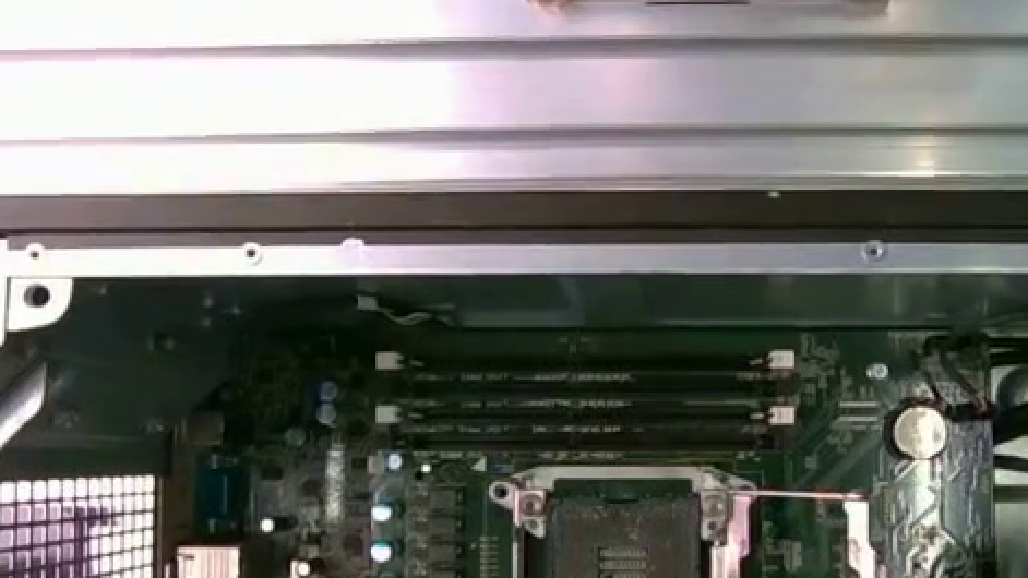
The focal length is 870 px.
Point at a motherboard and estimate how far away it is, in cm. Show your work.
Position in the image: (428, 489)
Opposite edges: (237, 568), (993, 557)
Span in the image = √((993 − 237)² + (568 − 557)²) = 756 px
Physical span ≈ 28.5 cm
Depth = focal length × physical span ÷ span in the image = 870 × 28.5 ÷ 756 = 32.8 cm
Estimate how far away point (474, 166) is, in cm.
36.4
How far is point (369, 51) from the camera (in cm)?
36.8
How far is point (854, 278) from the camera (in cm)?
19.6
